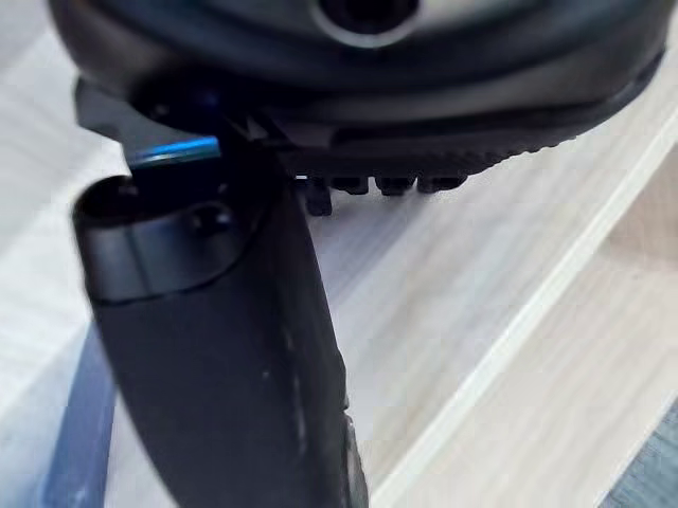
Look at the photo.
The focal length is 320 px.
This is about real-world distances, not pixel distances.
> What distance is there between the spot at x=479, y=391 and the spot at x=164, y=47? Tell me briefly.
About 114 mm apart.
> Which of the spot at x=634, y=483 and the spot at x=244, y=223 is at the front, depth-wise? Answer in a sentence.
The nearer one is the spot at x=244, y=223.
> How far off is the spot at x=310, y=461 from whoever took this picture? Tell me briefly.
54 mm.
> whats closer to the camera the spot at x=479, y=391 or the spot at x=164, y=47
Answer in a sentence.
The spot at x=164, y=47 is the nearer one.
